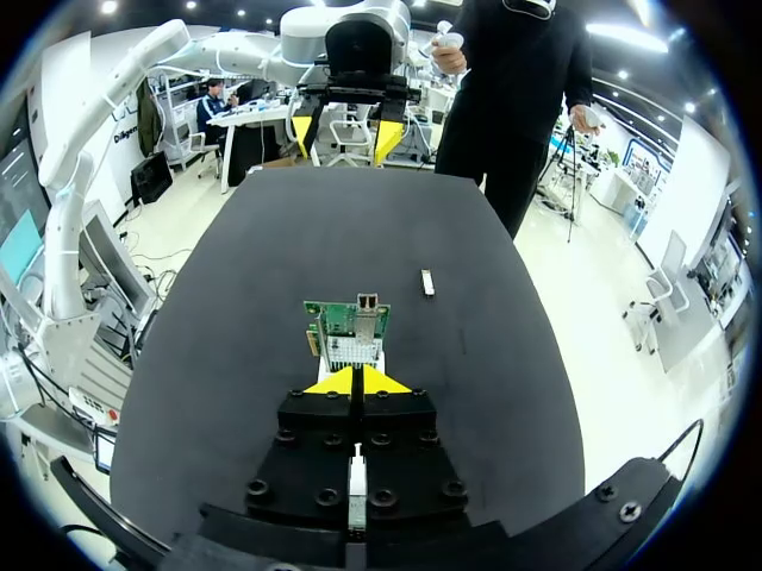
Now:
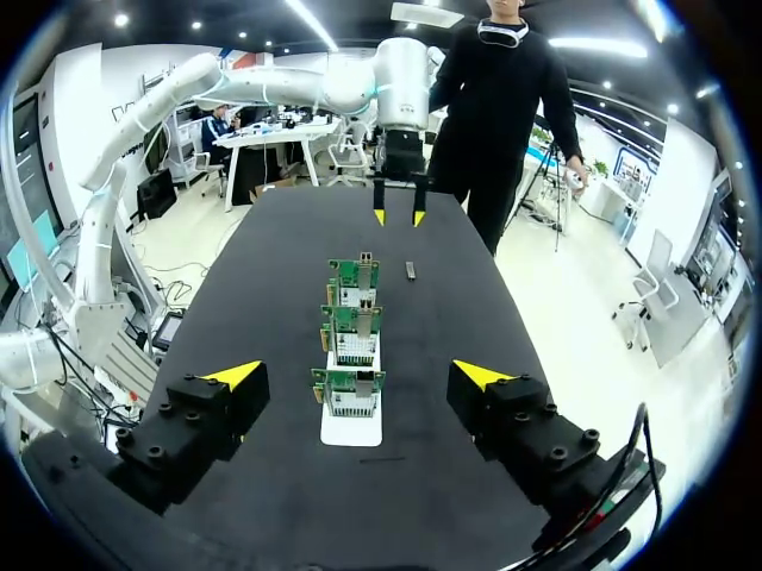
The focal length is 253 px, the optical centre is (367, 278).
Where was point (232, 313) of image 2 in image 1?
[196, 340]
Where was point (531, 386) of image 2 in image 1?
on the gripper
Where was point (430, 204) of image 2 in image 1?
[448, 189]
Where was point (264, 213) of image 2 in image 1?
[248, 200]
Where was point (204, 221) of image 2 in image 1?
[199, 205]
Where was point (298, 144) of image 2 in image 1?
hidden
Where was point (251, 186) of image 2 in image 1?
[248, 165]
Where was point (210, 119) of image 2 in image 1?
[205, 98]
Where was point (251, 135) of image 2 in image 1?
[247, 112]
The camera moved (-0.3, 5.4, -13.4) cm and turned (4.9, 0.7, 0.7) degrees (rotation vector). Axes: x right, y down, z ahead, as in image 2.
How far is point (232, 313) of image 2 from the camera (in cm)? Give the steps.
Same point in image 1: (196, 340)
Lens distortion: too large to triangulate
Estimated depth ~ 42.6 cm
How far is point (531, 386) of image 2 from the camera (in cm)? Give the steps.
Same point in image 1: it moves with the camera, so can't triangulate
Estimated depth ~ 7.5 cm
